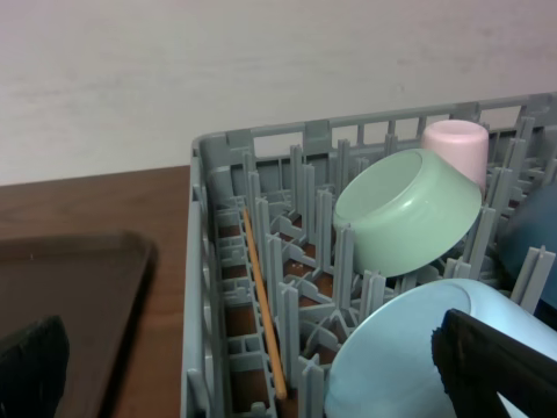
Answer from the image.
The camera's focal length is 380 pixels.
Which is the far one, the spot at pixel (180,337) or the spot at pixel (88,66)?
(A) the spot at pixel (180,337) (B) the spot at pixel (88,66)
(B)
